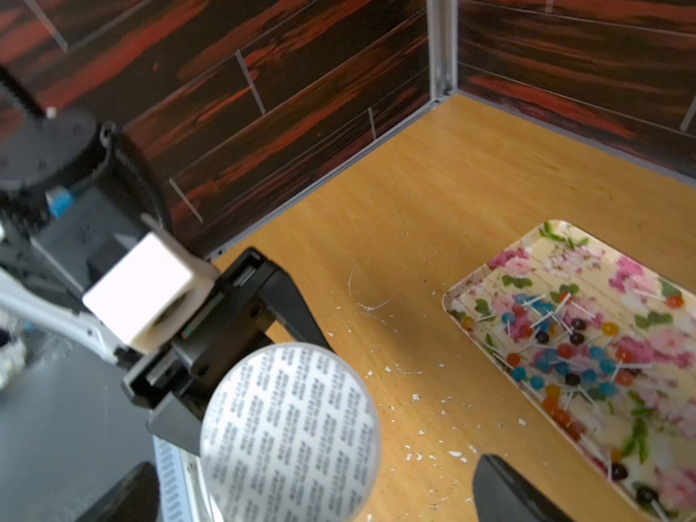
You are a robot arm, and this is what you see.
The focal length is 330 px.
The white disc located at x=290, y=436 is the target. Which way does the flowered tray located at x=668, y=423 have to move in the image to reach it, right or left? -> Left
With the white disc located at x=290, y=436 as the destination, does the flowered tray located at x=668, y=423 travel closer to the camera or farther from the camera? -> Closer
